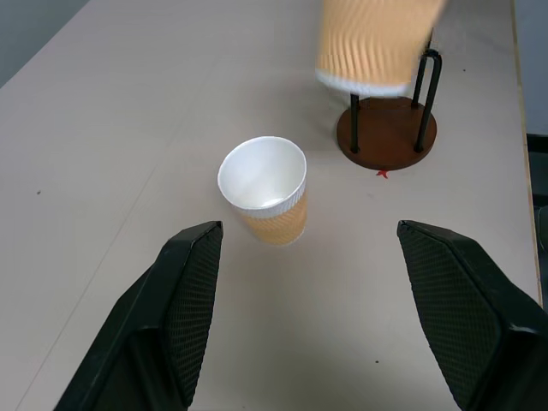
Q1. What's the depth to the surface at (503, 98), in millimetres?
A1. 369 millimetres

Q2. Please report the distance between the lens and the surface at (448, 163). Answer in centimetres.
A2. 33.9 centimetres

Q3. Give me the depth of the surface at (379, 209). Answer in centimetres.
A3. 32.6 centimetres

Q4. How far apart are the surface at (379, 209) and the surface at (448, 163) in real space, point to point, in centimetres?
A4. 8.8 centimetres

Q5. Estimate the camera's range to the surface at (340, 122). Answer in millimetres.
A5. 381 millimetres

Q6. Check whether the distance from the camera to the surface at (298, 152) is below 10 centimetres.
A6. no

